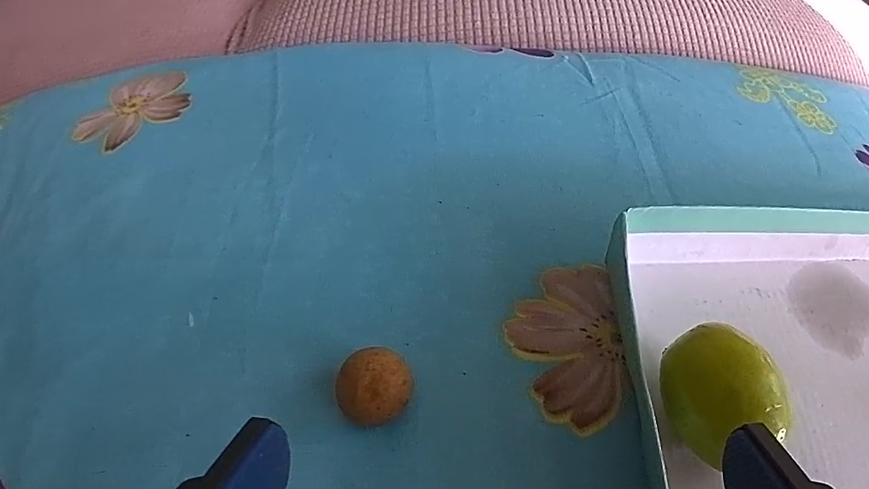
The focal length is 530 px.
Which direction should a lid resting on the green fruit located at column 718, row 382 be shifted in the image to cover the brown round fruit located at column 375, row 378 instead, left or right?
left

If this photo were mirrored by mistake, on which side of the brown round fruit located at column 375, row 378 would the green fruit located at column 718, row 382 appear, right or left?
left

